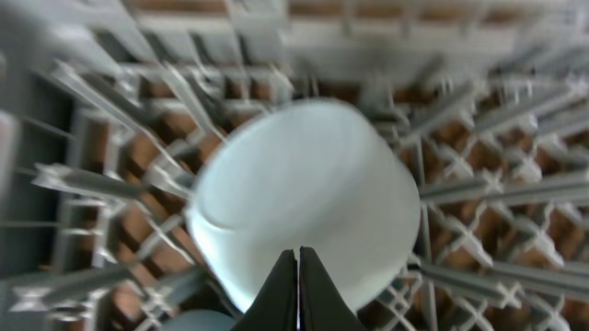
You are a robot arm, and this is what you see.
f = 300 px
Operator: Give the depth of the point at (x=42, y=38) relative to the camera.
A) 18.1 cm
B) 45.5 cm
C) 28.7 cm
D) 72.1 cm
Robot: A
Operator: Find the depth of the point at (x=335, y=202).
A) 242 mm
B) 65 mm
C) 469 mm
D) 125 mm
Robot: D
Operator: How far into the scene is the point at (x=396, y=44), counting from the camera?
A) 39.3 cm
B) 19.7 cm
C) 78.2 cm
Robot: B
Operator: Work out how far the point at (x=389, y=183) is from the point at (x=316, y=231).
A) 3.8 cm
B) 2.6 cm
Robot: A
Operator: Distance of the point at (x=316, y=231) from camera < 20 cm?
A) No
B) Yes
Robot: B
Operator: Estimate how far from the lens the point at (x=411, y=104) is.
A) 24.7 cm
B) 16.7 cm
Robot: A
